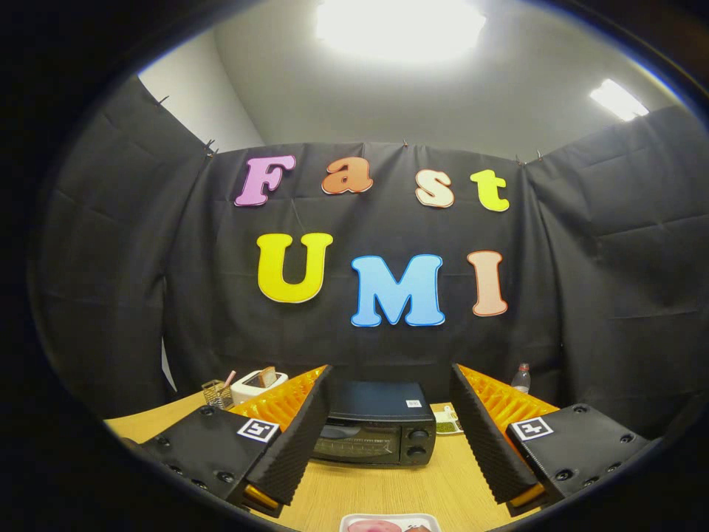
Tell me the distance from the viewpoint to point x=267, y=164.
101.9 cm
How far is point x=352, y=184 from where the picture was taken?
98.4 cm
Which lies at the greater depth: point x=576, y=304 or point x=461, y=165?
Point x=461, y=165
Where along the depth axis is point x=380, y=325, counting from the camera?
82.8 cm
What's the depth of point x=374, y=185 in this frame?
98.5 cm
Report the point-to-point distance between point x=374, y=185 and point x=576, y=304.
103.7 cm
